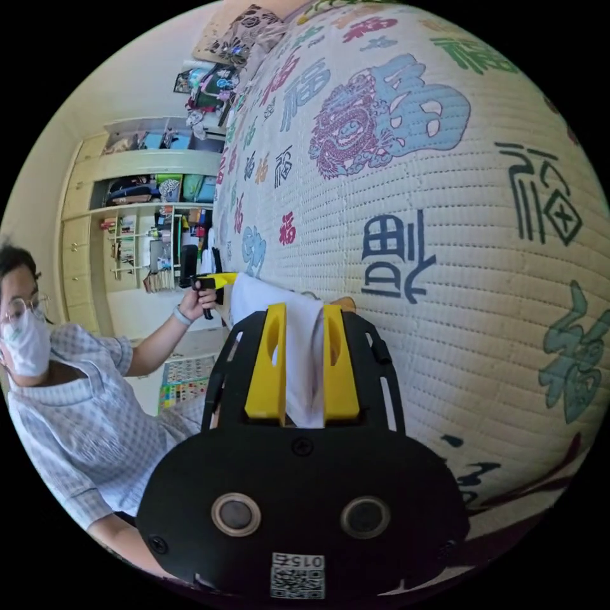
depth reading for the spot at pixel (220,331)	255.9 centimeters
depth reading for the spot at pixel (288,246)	20.5 centimeters
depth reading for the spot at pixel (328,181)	13.7 centimeters
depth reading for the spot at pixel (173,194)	150.0 centimeters
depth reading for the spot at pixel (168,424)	29.1 centimeters
